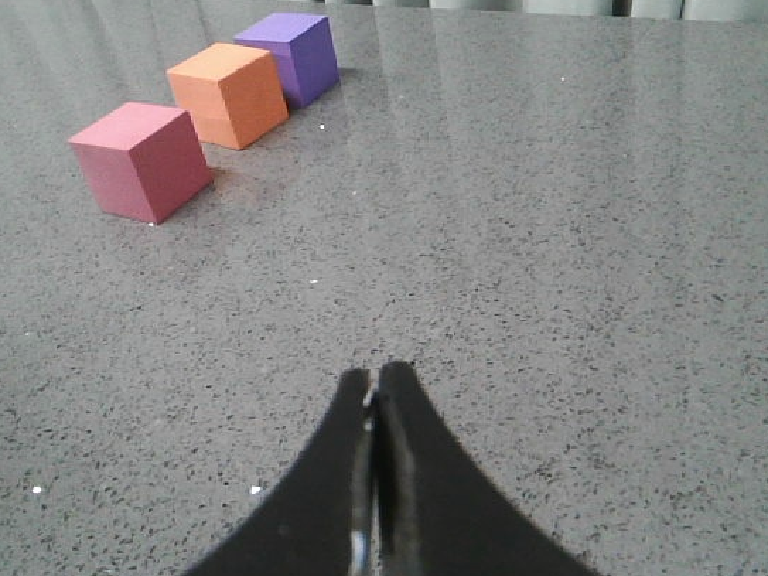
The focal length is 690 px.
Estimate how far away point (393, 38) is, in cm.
69.7
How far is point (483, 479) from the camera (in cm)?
8.0
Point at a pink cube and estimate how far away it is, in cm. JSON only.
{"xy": [142, 160], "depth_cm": 46.0}
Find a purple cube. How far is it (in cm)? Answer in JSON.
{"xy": [299, 38], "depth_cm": 57.6}
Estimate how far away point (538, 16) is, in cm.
68.2
